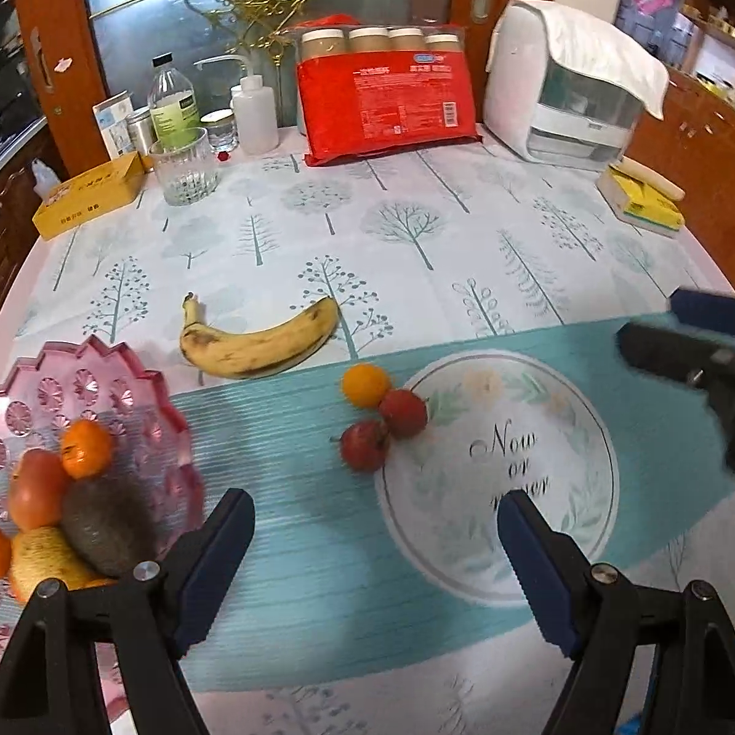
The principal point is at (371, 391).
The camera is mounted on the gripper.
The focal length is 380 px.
In the camera's frame, with x forward, y right, z down, what is the (x, y, z) position of the dark avocado in m?
[0.183, -0.161, 0.079]
Where is the speckled banana located with respect to the camera? Answer as x, y, z in m, with axes x forward, y right, z down.
[0.272, -0.085, -0.037]
Tell me the x, y and z of the red package as seen from the camera, in m, with x forward, y right, z down.
[0.413, 0.025, -0.389]
